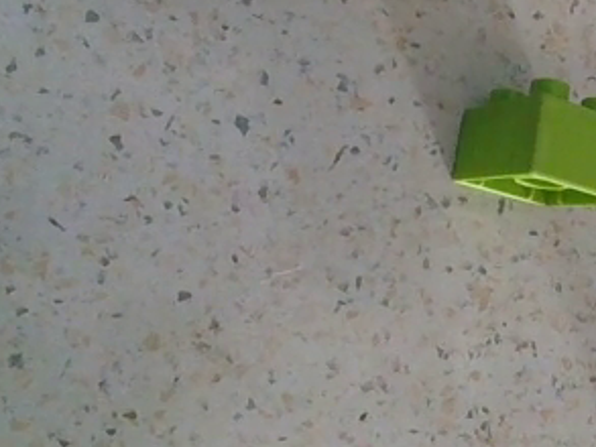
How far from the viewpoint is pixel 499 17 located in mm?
205

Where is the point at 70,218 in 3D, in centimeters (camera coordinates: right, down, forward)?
(-4.6, -0.1, 16.5)

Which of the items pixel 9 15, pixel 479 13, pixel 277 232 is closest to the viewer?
pixel 9 15

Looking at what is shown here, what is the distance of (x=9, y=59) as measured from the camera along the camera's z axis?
160 mm

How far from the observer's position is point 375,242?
0.627 feet

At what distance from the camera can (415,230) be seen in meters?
0.195

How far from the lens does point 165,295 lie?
0.172 m

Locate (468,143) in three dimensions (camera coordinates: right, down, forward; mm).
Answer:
(43, -20, 195)

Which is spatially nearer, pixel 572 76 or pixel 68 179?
pixel 68 179

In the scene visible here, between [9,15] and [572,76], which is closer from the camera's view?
[9,15]

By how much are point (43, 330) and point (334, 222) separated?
68mm

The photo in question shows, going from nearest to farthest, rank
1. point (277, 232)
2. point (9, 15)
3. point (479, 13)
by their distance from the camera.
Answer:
1. point (9, 15)
2. point (277, 232)
3. point (479, 13)

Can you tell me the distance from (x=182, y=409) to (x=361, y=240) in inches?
2.20

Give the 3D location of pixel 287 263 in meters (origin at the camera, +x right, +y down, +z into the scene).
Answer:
(-0.002, 0.009, 0.183)

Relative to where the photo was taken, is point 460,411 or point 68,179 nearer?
point 68,179

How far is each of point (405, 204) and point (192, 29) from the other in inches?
2.58

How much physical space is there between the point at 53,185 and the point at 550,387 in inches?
5.38

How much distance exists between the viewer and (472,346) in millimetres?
201

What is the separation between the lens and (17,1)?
0.529 ft

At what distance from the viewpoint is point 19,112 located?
161 mm

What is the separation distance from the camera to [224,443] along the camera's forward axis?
6.96 inches

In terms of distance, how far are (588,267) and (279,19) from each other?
110 mm
